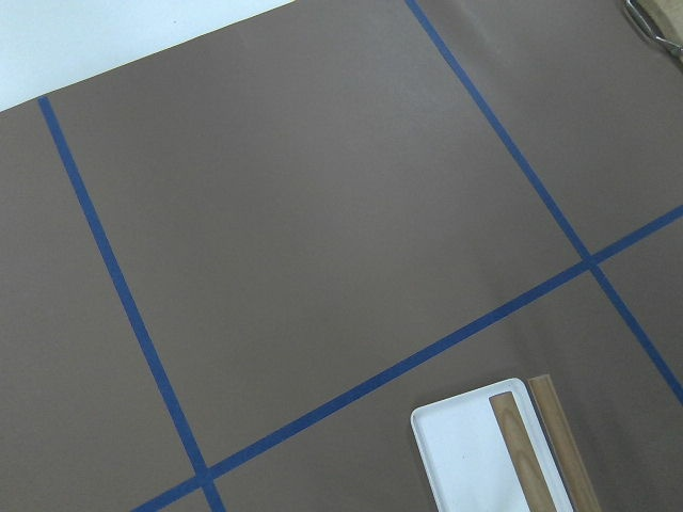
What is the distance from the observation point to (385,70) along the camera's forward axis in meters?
0.53

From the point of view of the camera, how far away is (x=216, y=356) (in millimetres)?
430

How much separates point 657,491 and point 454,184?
0.32 m

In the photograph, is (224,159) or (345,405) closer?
(345,405)

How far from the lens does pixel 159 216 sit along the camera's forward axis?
465 mm

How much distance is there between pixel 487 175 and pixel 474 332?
0.525 ft

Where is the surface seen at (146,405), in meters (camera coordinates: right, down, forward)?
(-0.163, 0.123, 0.415)

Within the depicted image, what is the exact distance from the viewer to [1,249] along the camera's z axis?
0.45m

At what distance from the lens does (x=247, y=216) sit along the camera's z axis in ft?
1.54

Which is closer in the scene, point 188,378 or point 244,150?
point 188,378

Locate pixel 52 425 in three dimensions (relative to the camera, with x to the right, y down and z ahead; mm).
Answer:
(-237, 136, 406)

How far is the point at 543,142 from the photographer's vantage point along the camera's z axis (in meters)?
0.51

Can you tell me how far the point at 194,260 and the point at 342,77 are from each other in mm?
244

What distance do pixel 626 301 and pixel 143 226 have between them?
45.9 cm

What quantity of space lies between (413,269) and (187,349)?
0.21 metres

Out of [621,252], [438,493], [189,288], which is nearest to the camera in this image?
[438,493]

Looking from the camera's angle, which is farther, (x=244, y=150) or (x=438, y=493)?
(x=244, y=150)

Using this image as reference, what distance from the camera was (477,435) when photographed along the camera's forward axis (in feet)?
1.39

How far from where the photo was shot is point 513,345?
0.45 meters

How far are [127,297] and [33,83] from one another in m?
0.31

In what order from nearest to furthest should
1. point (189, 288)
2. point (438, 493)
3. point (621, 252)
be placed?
point (438, 493)
point (189, 288)
point (621, 252)

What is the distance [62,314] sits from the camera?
43.2cm

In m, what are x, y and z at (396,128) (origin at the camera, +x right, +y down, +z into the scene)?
(0.056, -0.133, 0.508)
